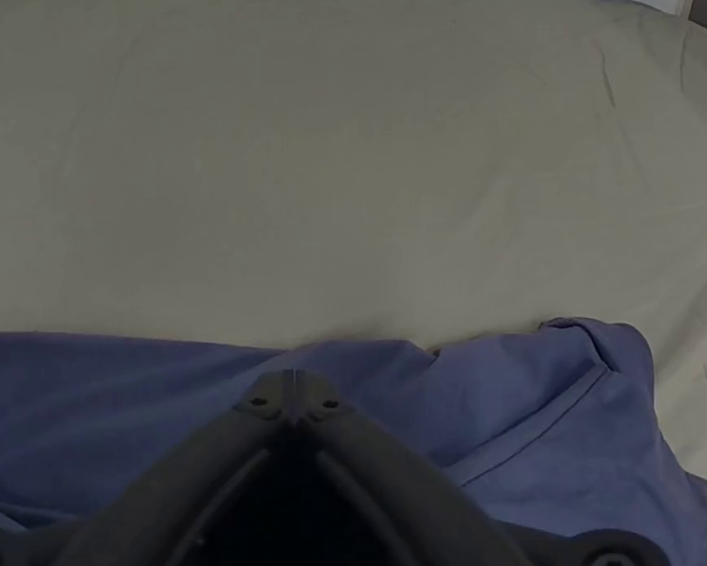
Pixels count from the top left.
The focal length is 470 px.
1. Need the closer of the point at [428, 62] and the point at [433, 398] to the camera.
The point at [433, 398].
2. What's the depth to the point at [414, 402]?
26.6 centimetres.
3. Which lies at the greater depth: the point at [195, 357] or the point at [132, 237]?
The point at [132, 237].
